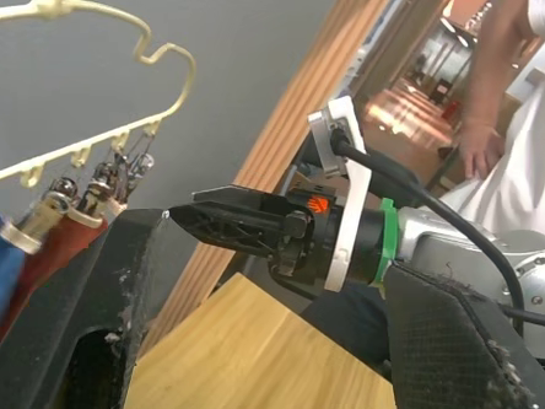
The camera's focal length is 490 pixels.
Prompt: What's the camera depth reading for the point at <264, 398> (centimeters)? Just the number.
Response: 51.8

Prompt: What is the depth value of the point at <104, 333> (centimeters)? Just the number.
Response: 5.9

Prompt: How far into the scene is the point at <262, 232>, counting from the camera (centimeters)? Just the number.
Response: 26.3

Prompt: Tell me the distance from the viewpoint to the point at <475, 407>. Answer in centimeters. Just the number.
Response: 6.8

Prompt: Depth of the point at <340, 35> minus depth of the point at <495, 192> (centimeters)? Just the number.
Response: -37.6

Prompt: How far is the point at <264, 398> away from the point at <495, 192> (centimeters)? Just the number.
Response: 52.5

